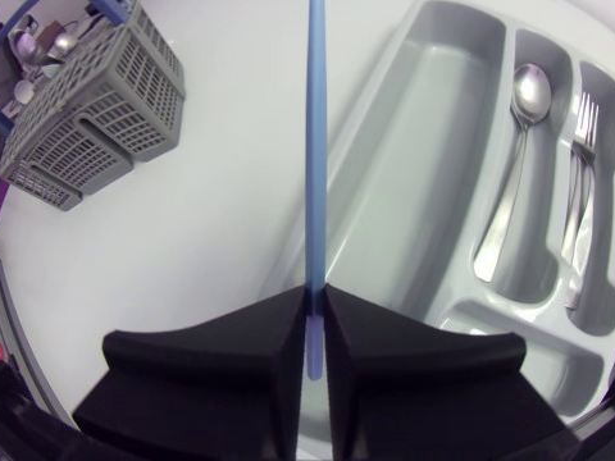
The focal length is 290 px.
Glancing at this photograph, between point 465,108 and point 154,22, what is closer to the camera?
point 465,108

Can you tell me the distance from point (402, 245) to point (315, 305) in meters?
0.107

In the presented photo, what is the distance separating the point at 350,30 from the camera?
261mm

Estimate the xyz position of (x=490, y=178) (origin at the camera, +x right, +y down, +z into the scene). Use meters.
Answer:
(0.099, -0.027, 0.134)

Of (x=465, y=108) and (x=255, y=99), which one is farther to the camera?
(x=255, y=99)

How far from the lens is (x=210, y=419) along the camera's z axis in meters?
0.036

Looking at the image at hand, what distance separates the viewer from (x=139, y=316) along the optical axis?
0.712 feet

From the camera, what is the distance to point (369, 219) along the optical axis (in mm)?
195

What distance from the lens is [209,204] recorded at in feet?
0.757

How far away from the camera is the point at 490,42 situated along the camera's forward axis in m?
0.182

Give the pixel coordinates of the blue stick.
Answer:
(313,154)

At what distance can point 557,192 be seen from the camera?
144 millimetres

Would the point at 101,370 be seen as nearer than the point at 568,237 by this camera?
No

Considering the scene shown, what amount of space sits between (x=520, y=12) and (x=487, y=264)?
1.177 ft

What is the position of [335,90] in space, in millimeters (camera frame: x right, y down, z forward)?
(24, -125, 237)

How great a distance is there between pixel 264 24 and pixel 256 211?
0.841 ft

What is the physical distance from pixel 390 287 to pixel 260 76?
0.769 ft

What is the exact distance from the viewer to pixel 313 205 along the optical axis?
0.091m
